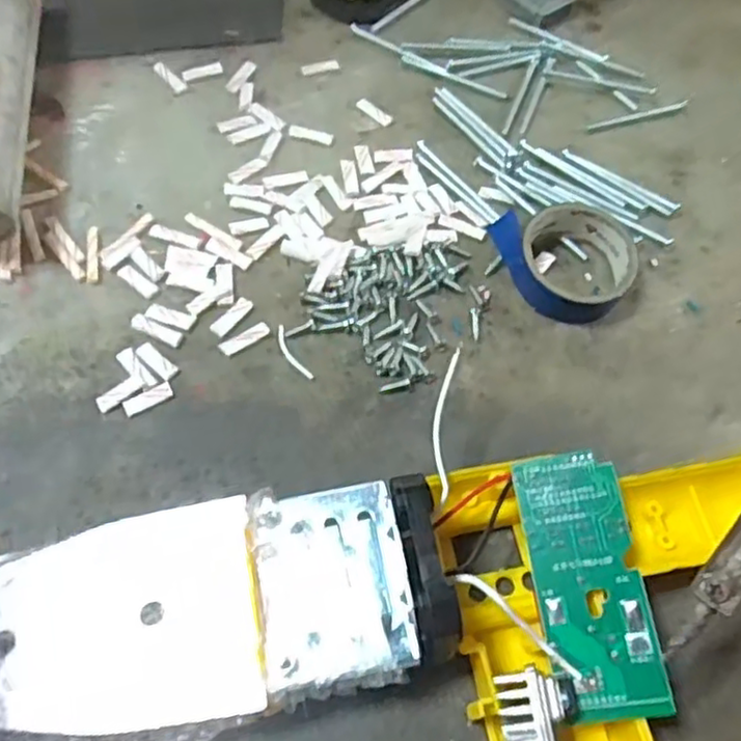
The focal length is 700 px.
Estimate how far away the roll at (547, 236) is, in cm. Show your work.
Edge pixels: (497, 251), (637, 251)
Physical size ~ 6.2 cm
Apparent size = 637 - 497 = 140 px
Depth = focal length * physical size / apparent size = 700 * 6.2 / 140 = 31.0 cm
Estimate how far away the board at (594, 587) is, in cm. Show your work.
Edge pixels: (557, 454), (624, 720)
Physical size ~ 8.7 cm
Apparent size = sqrt((624 - 557)**2 + (720 - 454)**2) = 274 px
Depth = focal length * physical size / apparent size = 700 * 8.7 / 274 = 22.2 cm
